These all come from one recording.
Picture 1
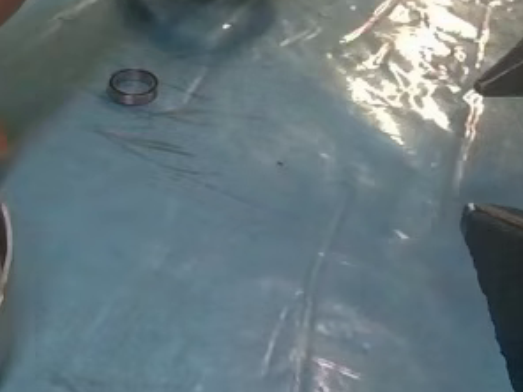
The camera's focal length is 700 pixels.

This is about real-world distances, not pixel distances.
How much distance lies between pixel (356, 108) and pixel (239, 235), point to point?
Around 3.3 inches
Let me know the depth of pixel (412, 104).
Around 11.0 inches
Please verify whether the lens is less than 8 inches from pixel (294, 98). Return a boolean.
False
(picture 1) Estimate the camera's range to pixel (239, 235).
Around 8.6 inches
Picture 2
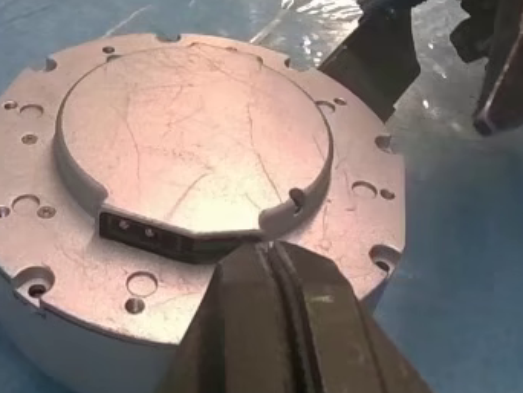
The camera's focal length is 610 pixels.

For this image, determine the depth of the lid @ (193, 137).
Around 4.9 inches
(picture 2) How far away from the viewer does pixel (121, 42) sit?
Around 5.9 inches
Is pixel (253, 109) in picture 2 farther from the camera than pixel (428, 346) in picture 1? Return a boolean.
False
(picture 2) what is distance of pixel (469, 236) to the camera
Around 7.1 inches
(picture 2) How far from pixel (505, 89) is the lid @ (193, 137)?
Around 2.4 inches
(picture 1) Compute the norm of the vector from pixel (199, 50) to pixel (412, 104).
Around 3.5 inches
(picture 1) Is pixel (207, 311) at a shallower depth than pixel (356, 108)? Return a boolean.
True
